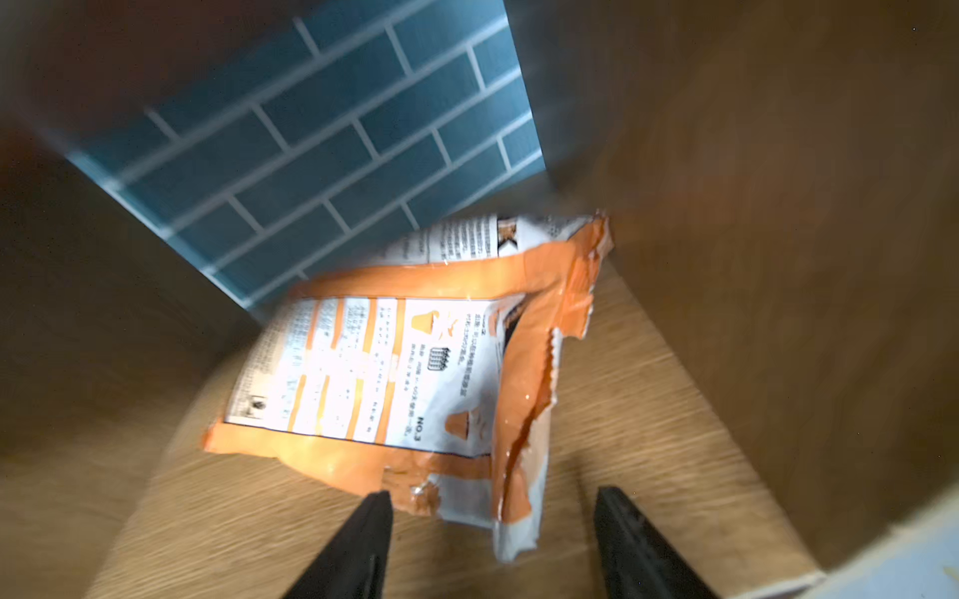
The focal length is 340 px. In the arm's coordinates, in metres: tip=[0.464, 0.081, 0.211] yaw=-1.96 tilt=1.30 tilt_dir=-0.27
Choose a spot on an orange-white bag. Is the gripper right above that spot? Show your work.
Orange-white bag: pixel (394, 390)
Spot straight below the gripper: (497, 512)
Offset right in the picture ≈ -0.041 m
Offset up in the picture ≈ 0.044 m
Picture right, in the arm's axes = (cos(yaw), sin(yaw)) = (cos(-1.96), sin(-1.96)) = (-0.379, -0.925)
Picture up, in the arm's axes = (-sin(yaw), cos(yaw)) = (0.925, -0.379)
Move = offset right × picture right + offset up × picture up = -0.041 × (-0.379, -0.925) + 0.044 × (0.925, -0.379) = (0.056, 0.021) m
Target = tip + move = (0.464, 0.081) + (0.056, 0.021) = (0.520, 0.102) m
Length of the move = √(0.056² + 0.021²) = 0.060 m
Lined up (within 0.02 m)? 0.060 ≥ 0.02, so no
